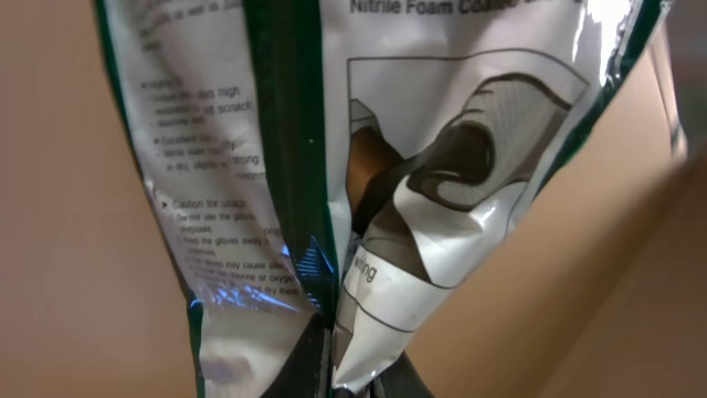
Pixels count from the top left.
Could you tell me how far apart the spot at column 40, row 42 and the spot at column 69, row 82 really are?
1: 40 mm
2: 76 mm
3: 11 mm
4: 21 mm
4
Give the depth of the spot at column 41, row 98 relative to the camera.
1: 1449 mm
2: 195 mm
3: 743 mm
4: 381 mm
2
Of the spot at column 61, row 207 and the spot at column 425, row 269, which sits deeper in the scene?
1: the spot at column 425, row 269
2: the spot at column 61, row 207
2
